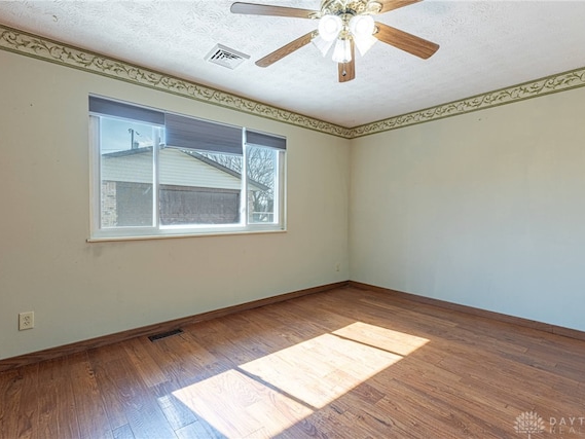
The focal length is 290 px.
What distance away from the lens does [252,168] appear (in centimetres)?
349

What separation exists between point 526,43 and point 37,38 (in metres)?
3.57

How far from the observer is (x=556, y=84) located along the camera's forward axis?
8.71 feet

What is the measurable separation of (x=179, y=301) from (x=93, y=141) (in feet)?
5.20

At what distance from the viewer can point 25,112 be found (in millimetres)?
2137

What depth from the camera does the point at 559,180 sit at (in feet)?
8.75

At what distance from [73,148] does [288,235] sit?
7.63 feet

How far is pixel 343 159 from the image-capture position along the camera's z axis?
441 centimetres

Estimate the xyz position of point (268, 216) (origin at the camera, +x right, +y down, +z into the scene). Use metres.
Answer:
(-0.30, -0.04, 3.70)

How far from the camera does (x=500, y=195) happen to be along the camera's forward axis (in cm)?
302

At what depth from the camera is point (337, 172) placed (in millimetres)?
4333

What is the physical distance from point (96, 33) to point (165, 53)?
454 millimetres

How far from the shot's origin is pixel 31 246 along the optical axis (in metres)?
2.16

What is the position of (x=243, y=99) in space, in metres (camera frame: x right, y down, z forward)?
(-0.55, -1.34, 3.29)

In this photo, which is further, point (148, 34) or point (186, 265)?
point (186, 265)

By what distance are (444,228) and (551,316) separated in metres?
1.26

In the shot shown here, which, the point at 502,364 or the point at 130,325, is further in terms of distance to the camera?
the point at 130,325

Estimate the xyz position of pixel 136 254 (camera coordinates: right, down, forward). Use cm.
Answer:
(-137, 31, 261)

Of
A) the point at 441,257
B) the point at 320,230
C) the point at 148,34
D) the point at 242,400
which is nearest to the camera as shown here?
the point at 242,400

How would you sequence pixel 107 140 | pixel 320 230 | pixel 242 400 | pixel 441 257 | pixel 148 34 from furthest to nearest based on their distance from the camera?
1. pixel 320 230
2. pixel 441 257
3. pixel 107 140
4. pixel 148 34
5. pixel 242 400

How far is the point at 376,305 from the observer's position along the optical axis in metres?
3.54

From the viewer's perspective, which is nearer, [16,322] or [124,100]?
[16,322]

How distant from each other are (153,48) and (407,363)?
3.09 m
